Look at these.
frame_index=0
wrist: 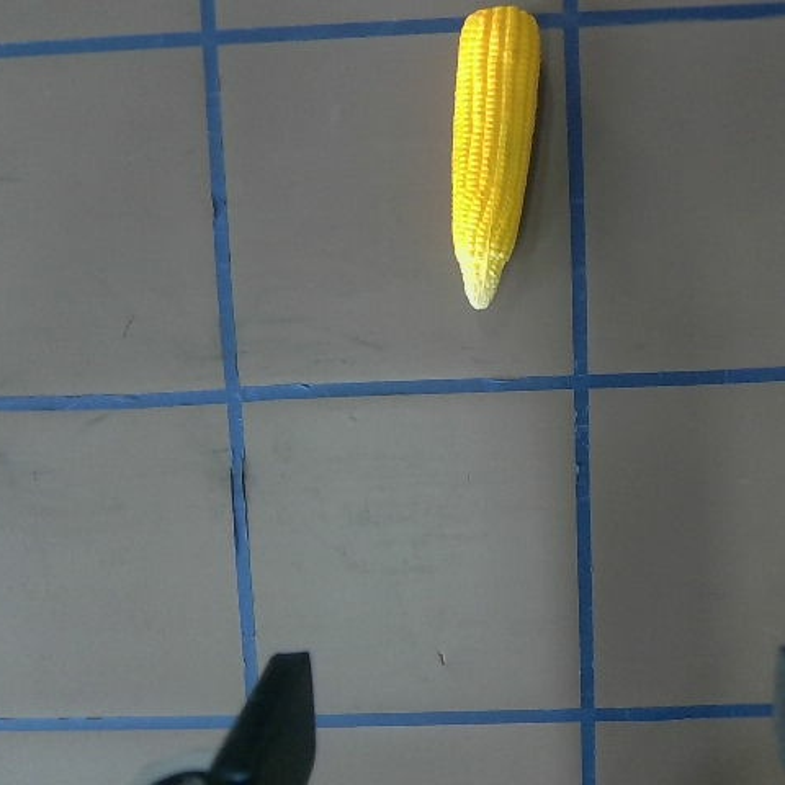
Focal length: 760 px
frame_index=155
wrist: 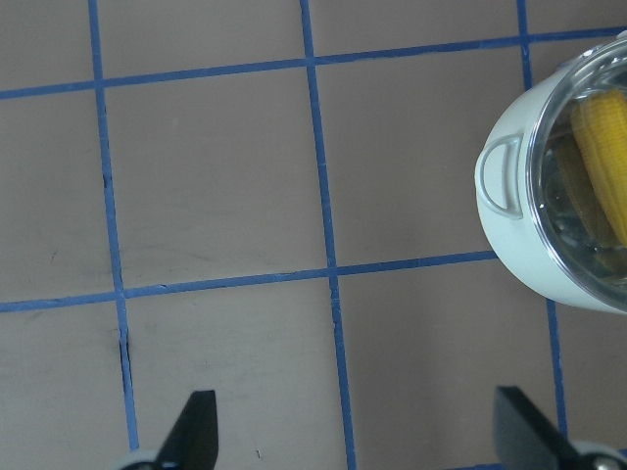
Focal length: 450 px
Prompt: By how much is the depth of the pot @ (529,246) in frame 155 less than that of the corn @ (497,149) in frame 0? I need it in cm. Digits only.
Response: 6.9

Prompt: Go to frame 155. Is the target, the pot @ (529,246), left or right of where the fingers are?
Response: right

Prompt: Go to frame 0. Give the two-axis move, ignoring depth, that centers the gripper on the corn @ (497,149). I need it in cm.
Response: 0.1 left, 17.4 up

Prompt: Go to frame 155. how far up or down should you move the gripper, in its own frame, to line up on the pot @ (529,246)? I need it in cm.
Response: 2.4 up

